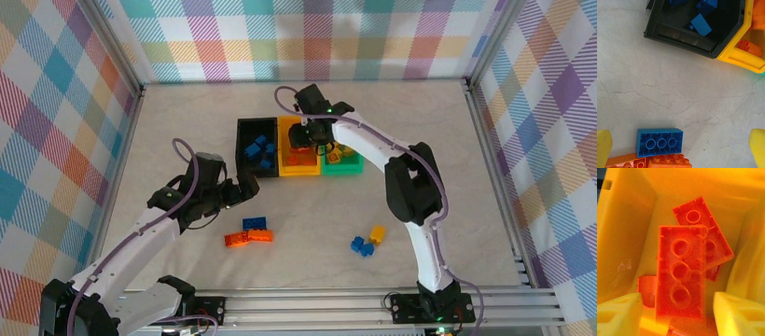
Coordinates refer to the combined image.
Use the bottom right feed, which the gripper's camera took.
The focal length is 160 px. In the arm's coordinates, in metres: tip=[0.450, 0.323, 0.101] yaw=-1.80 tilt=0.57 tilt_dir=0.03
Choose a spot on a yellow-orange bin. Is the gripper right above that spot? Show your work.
Yellow-orange bin: pixel (625, 205)
Going straight down, the gripper lands at: (679, 296)
Offset right in the picture: about -0.043 m
Offset up in the picture: about 0.067 m
Picture right, in the arm's axes = (cos(yaw), sin(yaw)) = (cos(-1.80), sin(-1.80)) = (-0.227, -0.974)
Picture up, in the arm's axes = (-sin(yaw), cos(yaw)) = (0.974, -0.227)
Move = offset right * picture right + offset up * picture up = -0.043 * (-0.227, -0.974) + 0.067 * (0.974, -0.227) = (0.075, 0.027) m
New position = tip + move = (0.450, 0.323) + (0.075, 0.027) = (0.525, 0.350) m
Distance to move = sqrt(0.075^2 + 0.027^2) = 0.080 m
Lined up (within 0.02 m)? 0.080 >= 0.02, so no
